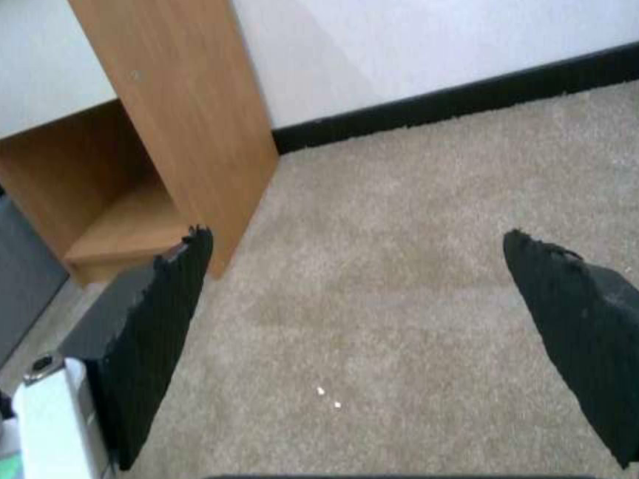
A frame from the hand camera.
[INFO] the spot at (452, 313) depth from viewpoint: 0.443m.
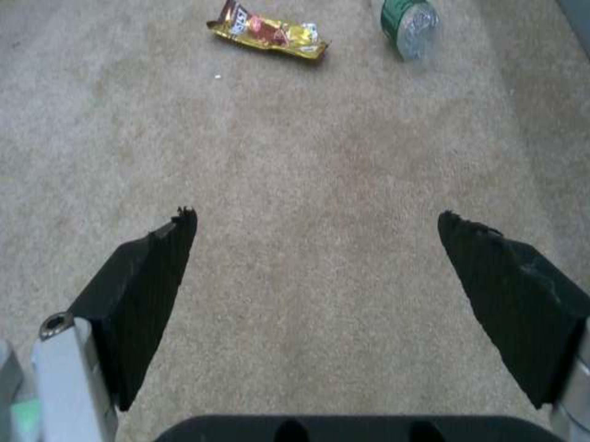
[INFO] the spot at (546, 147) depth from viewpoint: 0.355m.
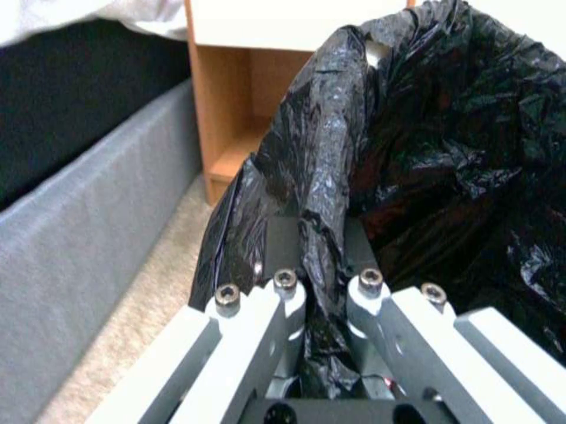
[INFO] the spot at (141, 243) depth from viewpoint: 0.525m.
